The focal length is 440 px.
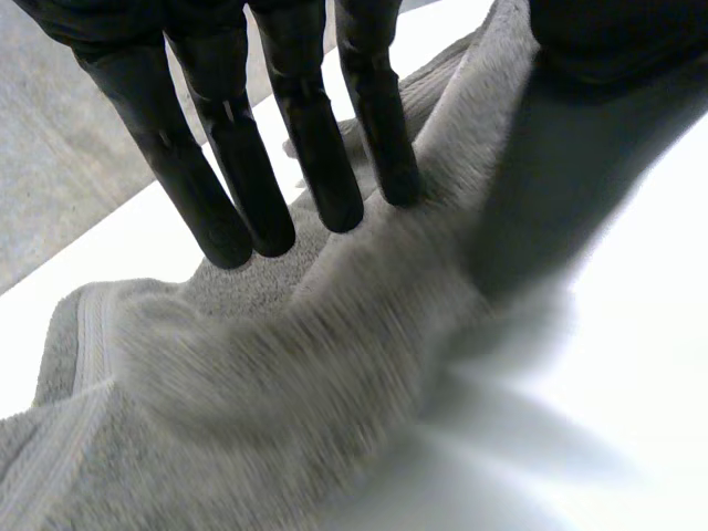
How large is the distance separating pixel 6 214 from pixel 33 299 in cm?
15.0

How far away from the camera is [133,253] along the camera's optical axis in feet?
1.774

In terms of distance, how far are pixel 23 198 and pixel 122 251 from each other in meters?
0.203

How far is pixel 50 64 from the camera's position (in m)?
0.612

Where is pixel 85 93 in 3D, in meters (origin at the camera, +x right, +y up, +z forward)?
(-0.404, 0.264, 0.646)

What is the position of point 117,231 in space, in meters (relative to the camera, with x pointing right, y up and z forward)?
(-0.340, 0.054, 0.618)

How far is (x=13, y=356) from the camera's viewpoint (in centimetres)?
46.3

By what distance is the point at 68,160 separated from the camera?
0.646 m

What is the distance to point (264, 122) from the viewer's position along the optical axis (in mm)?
711

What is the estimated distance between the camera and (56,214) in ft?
2.128

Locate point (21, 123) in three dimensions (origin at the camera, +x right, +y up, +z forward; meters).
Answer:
(-0.467, 0.205, 0.603)

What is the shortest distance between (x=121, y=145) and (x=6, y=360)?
37.1 cm

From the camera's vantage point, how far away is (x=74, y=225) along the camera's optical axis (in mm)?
666

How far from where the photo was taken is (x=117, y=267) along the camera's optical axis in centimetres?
52.8

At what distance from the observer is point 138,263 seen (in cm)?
51.3

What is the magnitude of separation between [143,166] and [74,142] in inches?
3.95

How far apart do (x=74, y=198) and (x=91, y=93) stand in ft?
0.527

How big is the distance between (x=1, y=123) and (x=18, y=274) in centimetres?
21.2
